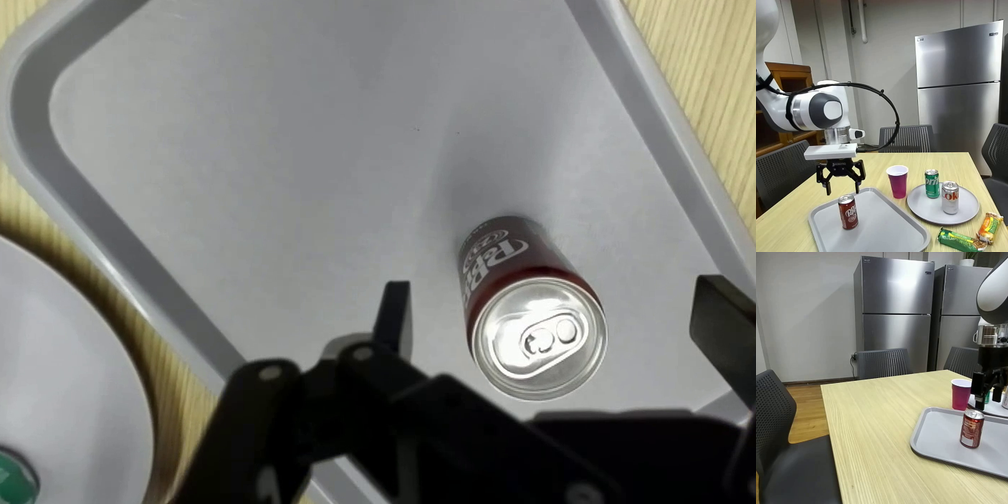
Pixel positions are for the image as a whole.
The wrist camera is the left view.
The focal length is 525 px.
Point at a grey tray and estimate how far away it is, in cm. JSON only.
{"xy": [278, 167], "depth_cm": 29.0}
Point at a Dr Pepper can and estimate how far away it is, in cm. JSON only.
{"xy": [532, 308], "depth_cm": 20.4}
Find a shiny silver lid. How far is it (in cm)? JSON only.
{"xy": [540, 339], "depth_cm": 20.6}
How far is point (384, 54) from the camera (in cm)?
27.7
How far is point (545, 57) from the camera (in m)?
0.279
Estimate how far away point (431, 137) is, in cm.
28.8
